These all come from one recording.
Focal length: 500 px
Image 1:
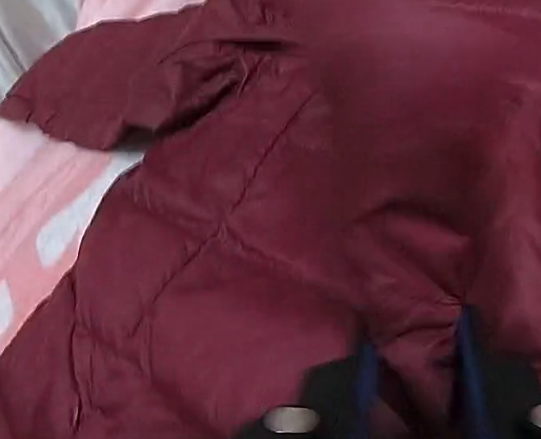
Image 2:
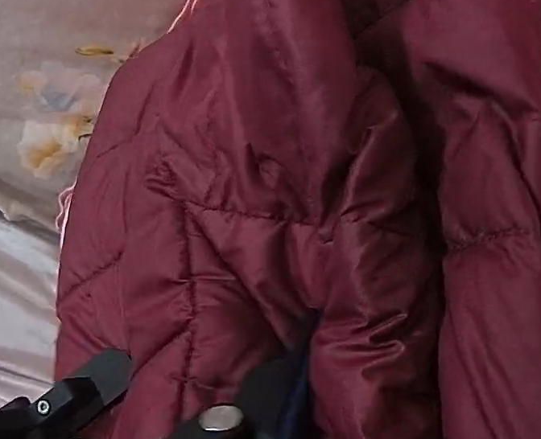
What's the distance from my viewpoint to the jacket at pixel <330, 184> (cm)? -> 10 centimeters
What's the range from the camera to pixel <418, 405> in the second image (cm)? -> 9 centimeters
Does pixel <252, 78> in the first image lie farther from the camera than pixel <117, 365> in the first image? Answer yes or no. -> yes
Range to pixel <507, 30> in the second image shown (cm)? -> 9 centimeters
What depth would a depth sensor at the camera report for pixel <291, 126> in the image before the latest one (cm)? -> 23 centimeters
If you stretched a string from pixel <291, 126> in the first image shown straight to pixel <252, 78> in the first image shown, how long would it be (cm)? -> 5 centimeters
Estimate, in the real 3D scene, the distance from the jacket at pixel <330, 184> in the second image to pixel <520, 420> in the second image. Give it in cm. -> 6 centimeters
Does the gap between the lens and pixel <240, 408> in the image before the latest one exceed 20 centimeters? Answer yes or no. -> no
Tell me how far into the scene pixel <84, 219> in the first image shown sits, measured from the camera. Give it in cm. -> 29 centimeters
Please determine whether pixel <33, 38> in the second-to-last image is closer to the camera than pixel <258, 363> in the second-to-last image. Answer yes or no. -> no
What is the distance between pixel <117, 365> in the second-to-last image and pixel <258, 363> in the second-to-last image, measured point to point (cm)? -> 6 centimeters
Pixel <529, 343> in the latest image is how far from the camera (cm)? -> 8 centimeters
